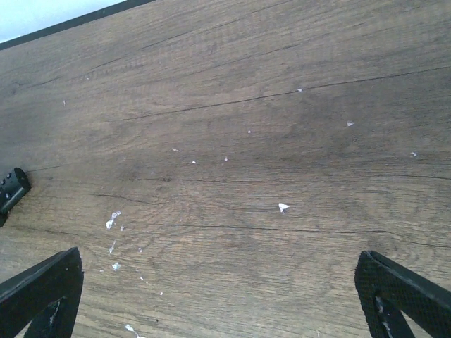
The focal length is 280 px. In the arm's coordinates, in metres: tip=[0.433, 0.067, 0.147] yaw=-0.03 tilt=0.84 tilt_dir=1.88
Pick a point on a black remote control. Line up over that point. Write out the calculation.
Black remote control: pixel (15, 186)
Spot straight below the gripper: (287, 267)
Gap right in the image ≈ -0.322 m
Gap up in the image ≈ 0.090 m
Image right, in the arm's axes = (cos(yaw), sin(yaw)) = (cos(-0.03), sin(-0.03)) = (1.000, -0.030)
Image up, in the arm's axes = (-sin(yaw), cos(yaw)) = (0.030, 1.000)
Move = gap right × image right + gap up × image up = -0.322 × (1.000, -0.030) + 0.090 × (0.030, 1.000) = (-0.319, 0.100) m
Goal = tip + move = (0.433, 0.067) + (-0.319, 0.100) = (0.114, 0.167) m
Length of the move = √((-0.319)² + 0.100²) = 0.334 m
Lined up already (within 0.02 m)? 0.334 ≥ 0.02, so no
